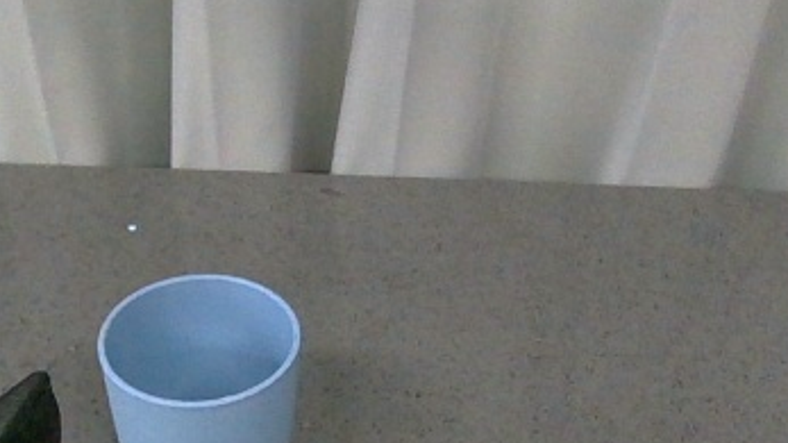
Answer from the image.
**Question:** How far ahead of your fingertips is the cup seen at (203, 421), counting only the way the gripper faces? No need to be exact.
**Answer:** around 17 cm

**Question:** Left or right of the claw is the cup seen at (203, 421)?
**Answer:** left

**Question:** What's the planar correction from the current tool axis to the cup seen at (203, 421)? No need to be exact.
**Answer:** 6 cm left / 16 cm down

